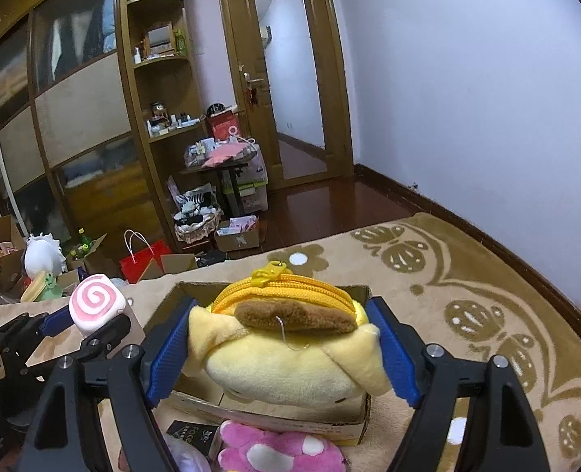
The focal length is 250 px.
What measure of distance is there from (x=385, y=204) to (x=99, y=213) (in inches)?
76.54

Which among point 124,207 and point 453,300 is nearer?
point 453,300

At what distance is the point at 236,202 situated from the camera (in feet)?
4.65

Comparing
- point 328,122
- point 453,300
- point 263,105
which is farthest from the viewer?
point 328,122

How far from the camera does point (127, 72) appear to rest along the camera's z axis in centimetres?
88.7

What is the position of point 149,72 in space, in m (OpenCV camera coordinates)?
(-0.813, -0.951, 1.067)

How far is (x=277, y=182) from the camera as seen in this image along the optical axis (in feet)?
6.83

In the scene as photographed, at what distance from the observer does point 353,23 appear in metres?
1.40

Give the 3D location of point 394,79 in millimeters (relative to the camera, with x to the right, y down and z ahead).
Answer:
(698, -1027, 1326)

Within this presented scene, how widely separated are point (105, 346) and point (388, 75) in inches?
73.88

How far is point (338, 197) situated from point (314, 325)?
6.138 feet

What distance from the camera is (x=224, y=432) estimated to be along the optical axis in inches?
6.86

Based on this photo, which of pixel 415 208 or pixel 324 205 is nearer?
pixel 415 208

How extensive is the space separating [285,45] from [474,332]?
6.943ft

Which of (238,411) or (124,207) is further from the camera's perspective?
(124,207)

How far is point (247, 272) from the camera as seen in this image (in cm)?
48.7

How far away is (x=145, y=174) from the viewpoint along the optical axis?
1.19m

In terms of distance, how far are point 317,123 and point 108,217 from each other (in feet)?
5.74

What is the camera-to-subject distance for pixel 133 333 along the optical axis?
6.83 inches

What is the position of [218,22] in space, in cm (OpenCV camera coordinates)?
(-52.1, -159.5, 131.3)

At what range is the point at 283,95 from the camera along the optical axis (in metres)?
1.79

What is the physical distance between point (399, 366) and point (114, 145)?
1621mm

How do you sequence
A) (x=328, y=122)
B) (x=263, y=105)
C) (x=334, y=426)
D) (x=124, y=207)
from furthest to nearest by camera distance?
(x=328, y=122)
(x=263, y=105)
(x=124, y=207)
(x=334, y=426)
